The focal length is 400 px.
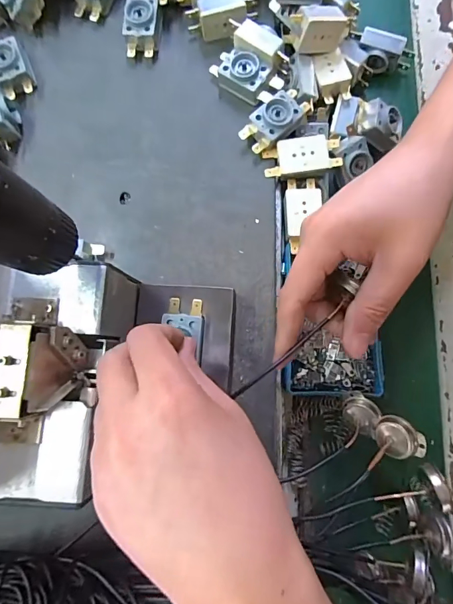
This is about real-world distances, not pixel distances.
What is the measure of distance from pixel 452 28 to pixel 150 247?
0.344 metres

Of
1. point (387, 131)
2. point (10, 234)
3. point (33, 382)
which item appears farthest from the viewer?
point (387, 131)

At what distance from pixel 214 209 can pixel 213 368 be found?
122 millimetres

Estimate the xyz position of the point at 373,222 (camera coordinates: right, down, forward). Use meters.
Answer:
(0.077, -0.042, 0.202)

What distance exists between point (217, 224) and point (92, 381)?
0.147 m

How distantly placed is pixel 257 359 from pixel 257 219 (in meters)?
0.106

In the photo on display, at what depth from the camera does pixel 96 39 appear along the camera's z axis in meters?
0.331

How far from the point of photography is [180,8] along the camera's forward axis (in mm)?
324

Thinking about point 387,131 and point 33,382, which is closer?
point 33,382

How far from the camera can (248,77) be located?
0.972ft

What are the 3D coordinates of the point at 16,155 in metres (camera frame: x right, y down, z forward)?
(-0.173, -0.122, 0.324)

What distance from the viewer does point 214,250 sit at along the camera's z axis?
0.989ft

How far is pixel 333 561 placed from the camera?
27.1 cm

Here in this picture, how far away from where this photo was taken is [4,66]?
0.314 m

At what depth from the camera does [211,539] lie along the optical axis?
0.163 m

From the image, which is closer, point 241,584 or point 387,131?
point 241,584

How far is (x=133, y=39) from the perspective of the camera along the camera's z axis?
31.6 cm

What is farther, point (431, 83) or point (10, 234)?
point (431, 83)

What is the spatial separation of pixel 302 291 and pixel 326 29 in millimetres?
220

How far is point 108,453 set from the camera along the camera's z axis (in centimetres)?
17.7

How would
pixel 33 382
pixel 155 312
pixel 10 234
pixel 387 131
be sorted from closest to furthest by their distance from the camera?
1. pixel 10 234
2. pixel 33 382
3. pixel 155 312
4. pixel 387 131

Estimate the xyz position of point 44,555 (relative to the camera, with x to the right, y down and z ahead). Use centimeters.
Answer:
(-10.8, 15.0, 25.1)
